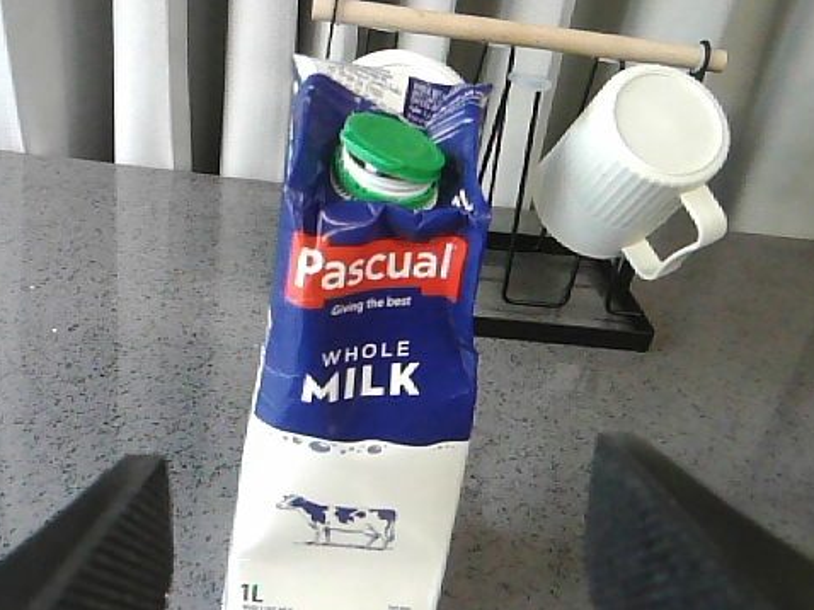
(1) Does the cup @ (636, 161) measure more than 5 inches in width? True or false?
Solution: false
(2) quick depth q: does the cup @ (636, 161) need to go farther from the cam or closer to the cam to get to the green cap @ (387, 143)?
Solution: closer
(3) Across the image, toward the cup @ (636, 161), which way does the green cap @ (387, 143) need to go? Left or right?
Solution: right
